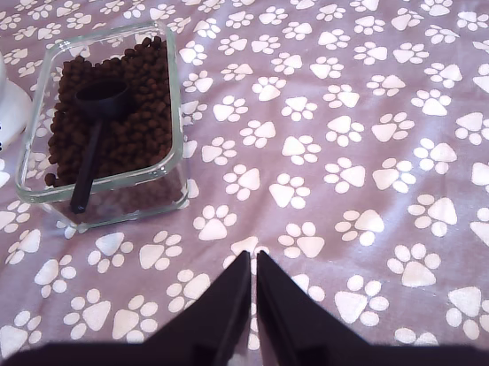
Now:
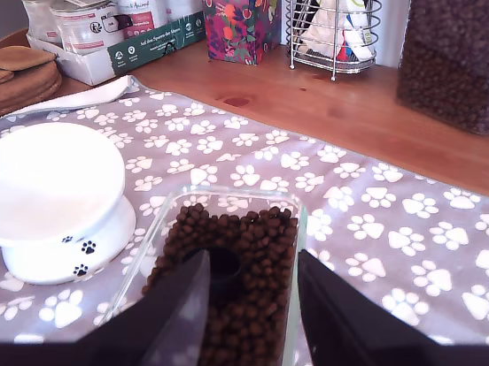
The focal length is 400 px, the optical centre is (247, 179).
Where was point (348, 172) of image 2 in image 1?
[210, 7]
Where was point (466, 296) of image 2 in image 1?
[312, 66]
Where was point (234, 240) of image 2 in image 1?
[120, 75]
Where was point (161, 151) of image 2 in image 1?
[33, 39]
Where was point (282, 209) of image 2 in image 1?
[152, 38]
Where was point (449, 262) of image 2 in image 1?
[299, 48]
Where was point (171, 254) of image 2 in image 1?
[67, 99]
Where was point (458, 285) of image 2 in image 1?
[306, 62]
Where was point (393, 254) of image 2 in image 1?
[257, 56]
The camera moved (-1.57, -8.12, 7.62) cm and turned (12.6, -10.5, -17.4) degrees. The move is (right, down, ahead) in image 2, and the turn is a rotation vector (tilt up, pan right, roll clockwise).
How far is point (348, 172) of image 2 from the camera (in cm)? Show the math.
Same point in image 1: (210, 7)
Lens distortion: small
Without the rotation = (210, 7) rotated by (-12.6, 10.5, 17.4) degrees = (320, 109)
Parallax in y = 109 - 172 = -63 px
Pixels from centre = 109 - 179 = -70 px
Depth = (focal length * move down - pixels from centre * move ahead) / parallax = (400 * (-8.12) - (-70) * 7.62) / (-63) = (-3248 - (-533.4)) / (-63) = -2714.6 / (-63) = 43.1 cm
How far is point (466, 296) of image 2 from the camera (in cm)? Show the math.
Same point in image 1: (312, 66)
Lens distortion: small
Without the rotation = (312, 66) rotated by (-12.6, 10.5, 17.4) degrees = (405, 188)
Parallax in y = 188 - 296 = -108 px
Pixels from centre = 188 - 179 = 9 px
Depth = (focal length * move down - pixels from centre * move ahead) / parallax = (400 * (-8.12) - 9 * 7.62) / (-108) = (-3248 - 68.58) / (-108) = -3316.58 / (-108) = 30.7 cm
